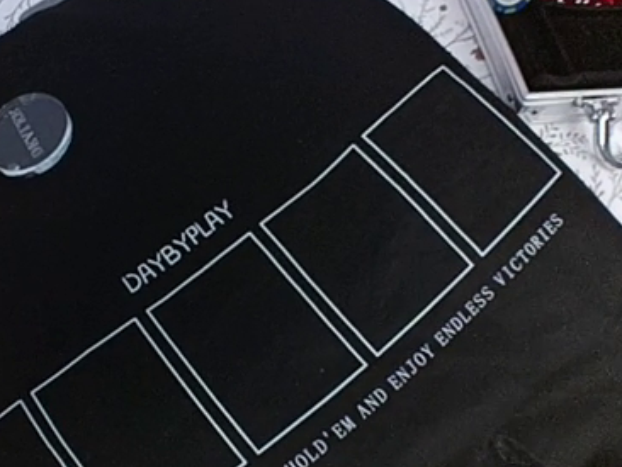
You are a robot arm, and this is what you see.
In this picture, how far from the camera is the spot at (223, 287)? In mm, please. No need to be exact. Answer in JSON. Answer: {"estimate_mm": 300}
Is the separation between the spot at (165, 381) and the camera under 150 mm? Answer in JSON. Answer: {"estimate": false}
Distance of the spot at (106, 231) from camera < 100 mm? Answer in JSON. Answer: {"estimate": false}
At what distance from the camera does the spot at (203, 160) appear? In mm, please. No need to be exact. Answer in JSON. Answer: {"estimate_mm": 328}
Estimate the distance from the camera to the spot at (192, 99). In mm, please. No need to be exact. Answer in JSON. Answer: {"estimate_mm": 344}
